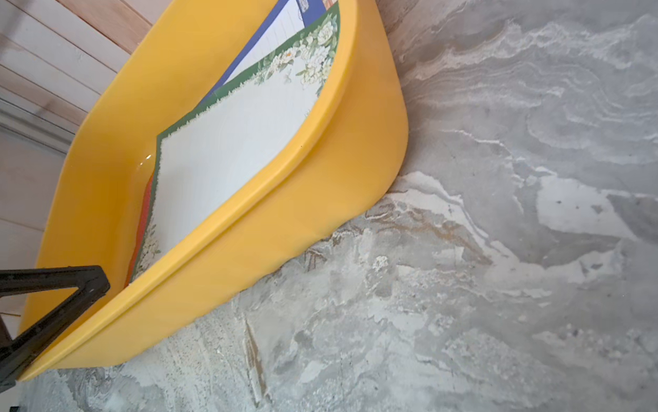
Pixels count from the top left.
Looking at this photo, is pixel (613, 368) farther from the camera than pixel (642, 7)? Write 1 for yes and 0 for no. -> 0
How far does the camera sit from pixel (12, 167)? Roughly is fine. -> 63 cm
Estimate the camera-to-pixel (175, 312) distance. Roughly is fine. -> 23 cm
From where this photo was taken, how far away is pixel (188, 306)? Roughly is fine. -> 23 cm
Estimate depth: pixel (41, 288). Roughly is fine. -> 25 cm
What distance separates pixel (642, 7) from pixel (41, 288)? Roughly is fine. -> 35 cm
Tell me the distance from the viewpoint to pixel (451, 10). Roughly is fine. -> 21 cm
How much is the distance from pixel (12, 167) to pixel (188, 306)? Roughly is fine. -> 57 cm
